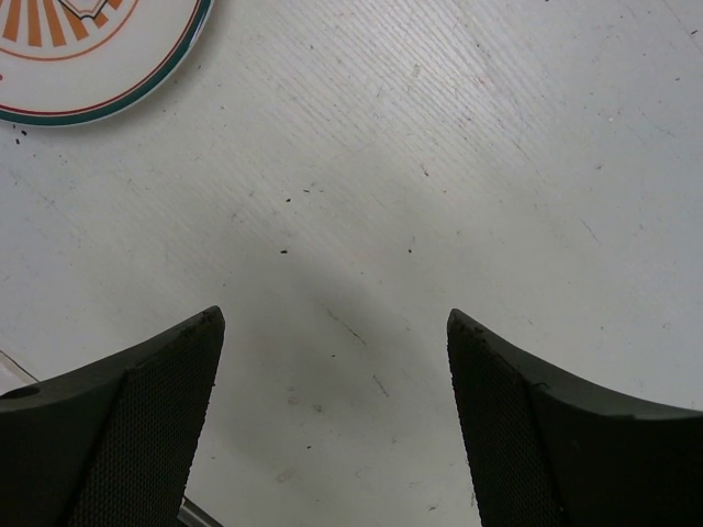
| point (166, 33) camera distance | 202 millimeters |
| range point (227, 451) to point (672, 365) | 271 millimeters |
| dist point (654, 249) to point (274, 127) | 216 millimeters |
| distance to point (218, 374) minus distance to point (502, 26) | 44 millimeters |
| nearer to lens (point (227, 451) / point (274, 127)) | point (274, 127) |
| point (672, 365) distance from viewpoint | 248 millimeters |
